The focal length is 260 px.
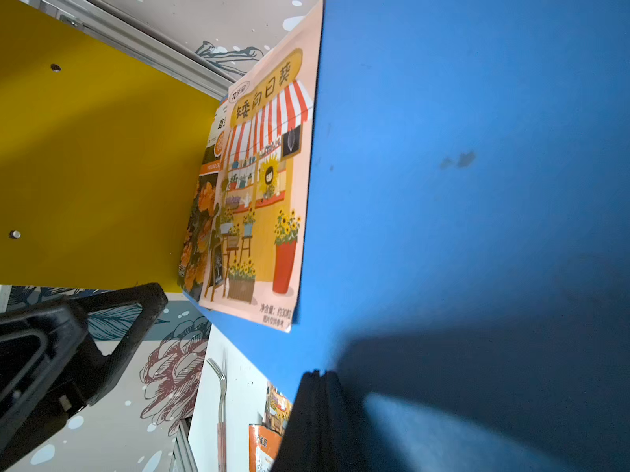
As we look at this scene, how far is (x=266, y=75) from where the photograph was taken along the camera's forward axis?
0.619 feet

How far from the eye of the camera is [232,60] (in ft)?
1.71

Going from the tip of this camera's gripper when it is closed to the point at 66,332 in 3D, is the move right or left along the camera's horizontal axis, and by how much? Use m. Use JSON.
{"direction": "left", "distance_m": 0.101}

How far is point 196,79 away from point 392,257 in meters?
0.62

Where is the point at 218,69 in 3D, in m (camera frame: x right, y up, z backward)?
(-0.202, 0.327, -0.556)

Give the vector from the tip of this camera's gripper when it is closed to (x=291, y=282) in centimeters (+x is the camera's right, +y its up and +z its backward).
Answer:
(-1.2, 3.0, -2.9)

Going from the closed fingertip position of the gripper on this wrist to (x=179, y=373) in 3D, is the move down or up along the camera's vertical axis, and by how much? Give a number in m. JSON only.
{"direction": "down", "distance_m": 0.252}

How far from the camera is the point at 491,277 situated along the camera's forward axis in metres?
0.06

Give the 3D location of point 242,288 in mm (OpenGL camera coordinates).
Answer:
(-44, -30, -161)

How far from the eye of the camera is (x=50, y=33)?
0.21 m

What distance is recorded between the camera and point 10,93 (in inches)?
7.89

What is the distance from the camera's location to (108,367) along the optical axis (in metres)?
0.17

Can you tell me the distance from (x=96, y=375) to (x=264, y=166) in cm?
16.0

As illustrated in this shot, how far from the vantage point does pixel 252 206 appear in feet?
0.56

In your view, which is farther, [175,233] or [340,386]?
[175,233]

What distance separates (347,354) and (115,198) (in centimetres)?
25.3

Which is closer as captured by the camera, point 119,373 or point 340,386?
point 340,386

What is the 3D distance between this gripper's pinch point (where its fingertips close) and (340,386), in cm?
1.3

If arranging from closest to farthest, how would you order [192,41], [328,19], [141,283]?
[328,19]
[141,283]
[192,41]

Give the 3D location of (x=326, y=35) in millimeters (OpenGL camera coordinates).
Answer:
(6, 99, -139)

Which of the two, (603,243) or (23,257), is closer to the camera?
(603,243)

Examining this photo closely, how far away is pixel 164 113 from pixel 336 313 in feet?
0.87

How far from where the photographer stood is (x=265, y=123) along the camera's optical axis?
17.5 cm

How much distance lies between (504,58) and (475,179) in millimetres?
28

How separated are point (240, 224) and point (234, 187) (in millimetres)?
34

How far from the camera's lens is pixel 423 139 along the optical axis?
0.08 m

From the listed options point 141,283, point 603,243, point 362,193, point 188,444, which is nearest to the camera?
point 603,243
